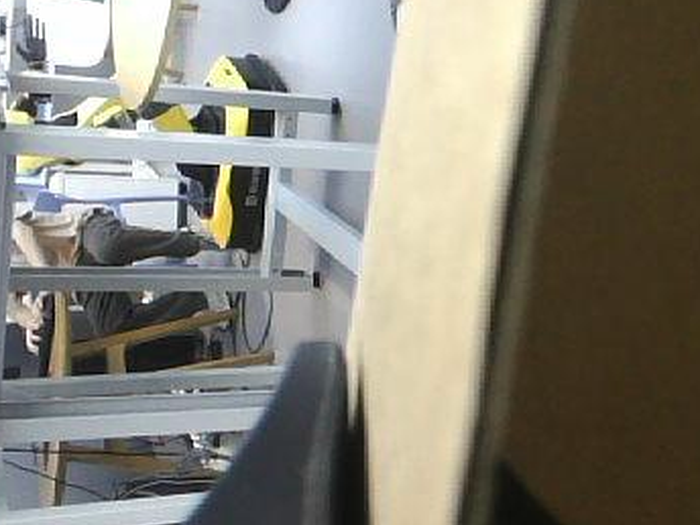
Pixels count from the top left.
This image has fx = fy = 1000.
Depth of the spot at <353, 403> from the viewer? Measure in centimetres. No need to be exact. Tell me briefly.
The spot at <353, 403> sits 11 cm from the camera.

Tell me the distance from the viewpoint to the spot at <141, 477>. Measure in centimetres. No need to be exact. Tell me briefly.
The estimated depth of the spot at <141, 477> from the camera is 447 cm.

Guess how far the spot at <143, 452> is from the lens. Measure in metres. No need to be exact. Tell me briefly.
Looking through the camera, the spot at <143, 452> is about 4.45 m away.

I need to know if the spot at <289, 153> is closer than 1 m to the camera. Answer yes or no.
no

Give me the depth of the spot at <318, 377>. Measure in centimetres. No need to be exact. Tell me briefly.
Along the camera's viewing axis, the spot at <318, 377> is 11 cm out.

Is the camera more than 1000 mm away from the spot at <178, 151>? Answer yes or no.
yes

